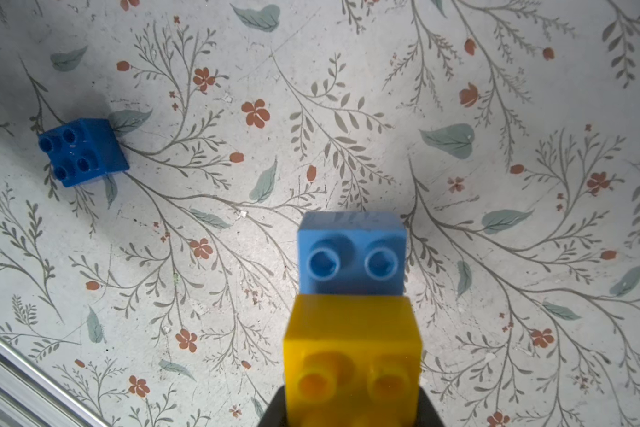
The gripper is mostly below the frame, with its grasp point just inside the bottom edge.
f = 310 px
The gap between the jaw tips and the blue block near [353, 245] is about 0.05 m.
From the end effector fingertips to the yellow brick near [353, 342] it is 0.03 m.
